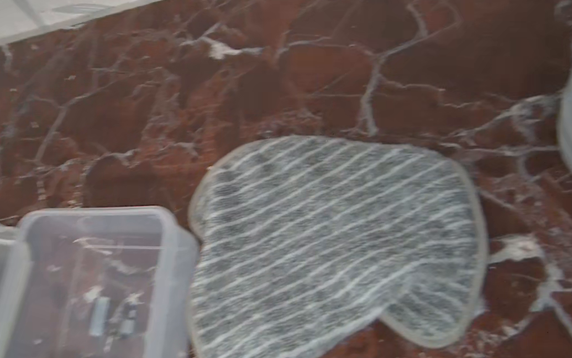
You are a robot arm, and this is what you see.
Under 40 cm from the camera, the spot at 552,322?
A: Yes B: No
A
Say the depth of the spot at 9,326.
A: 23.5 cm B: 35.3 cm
B
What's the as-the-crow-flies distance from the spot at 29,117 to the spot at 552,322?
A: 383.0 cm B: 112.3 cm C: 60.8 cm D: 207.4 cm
C
